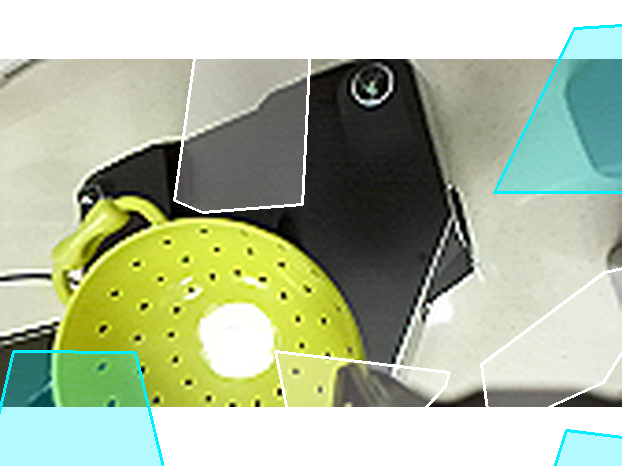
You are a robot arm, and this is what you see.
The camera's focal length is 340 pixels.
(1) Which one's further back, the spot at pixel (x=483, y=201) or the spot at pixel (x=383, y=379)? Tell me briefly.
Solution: The spot at pixel (x=483, y=201) is the farther one.
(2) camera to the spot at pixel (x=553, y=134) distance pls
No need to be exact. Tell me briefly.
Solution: That's 62 centimeters.
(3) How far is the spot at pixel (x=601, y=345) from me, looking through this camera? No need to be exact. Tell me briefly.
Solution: About 60 centimeters from the camera.
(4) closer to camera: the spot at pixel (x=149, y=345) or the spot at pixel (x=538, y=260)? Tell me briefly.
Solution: the spot at pixel (x=149, y=345)
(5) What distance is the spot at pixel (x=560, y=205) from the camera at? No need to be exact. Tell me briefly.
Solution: The camera is 62 centimeters from the spot at pixel (x=560, y=205).
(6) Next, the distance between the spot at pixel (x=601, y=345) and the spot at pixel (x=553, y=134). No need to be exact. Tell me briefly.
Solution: Around 40 centimeters.
